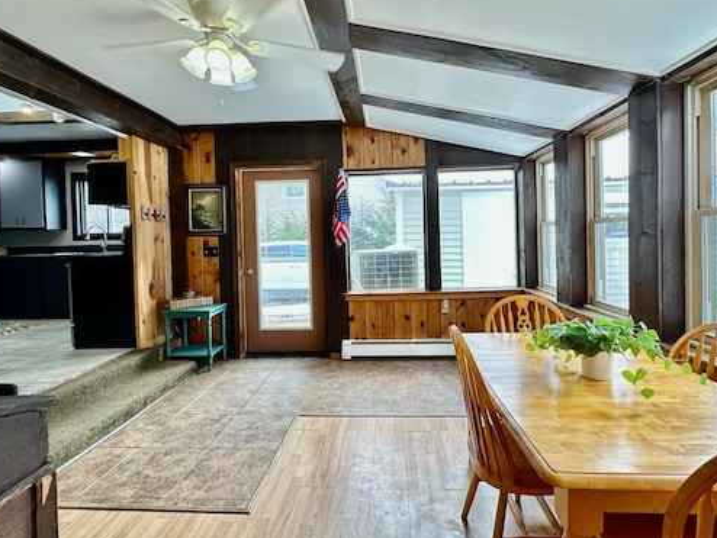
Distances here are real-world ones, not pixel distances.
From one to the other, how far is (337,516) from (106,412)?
194 cm

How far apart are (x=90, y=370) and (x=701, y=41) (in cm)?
438

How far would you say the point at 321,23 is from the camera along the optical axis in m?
2.24

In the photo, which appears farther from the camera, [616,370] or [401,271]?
[401,271]

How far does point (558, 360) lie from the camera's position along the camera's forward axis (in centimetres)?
185

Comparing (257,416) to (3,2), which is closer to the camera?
(3,2)

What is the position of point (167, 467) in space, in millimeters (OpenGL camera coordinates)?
(-1082, -1124, -2600)

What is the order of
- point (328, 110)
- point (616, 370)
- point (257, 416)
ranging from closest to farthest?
point (616, 370) < point (257, 416) < point (328, 110)

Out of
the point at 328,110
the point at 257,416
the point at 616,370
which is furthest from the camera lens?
the point at 328,110

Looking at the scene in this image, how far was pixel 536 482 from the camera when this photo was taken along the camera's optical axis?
5.20 feet

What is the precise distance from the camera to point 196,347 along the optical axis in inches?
181

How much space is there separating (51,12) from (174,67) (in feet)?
2.78

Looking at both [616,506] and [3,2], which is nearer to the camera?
[616,506]

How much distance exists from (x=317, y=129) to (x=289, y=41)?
81.2 inches

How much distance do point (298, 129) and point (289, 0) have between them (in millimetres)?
2583

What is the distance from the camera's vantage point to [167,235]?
4.71 metres

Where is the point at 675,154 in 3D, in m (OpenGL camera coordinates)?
(1.69, 0.61, -2.23)

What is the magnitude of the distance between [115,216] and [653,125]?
6.83m

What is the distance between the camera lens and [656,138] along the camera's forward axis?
225 cm

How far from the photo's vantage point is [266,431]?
3.01 m

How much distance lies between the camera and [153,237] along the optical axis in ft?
14.5

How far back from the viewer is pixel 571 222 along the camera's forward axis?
136 inches

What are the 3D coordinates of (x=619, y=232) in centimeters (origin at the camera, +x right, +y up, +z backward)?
(187, 27, -305)
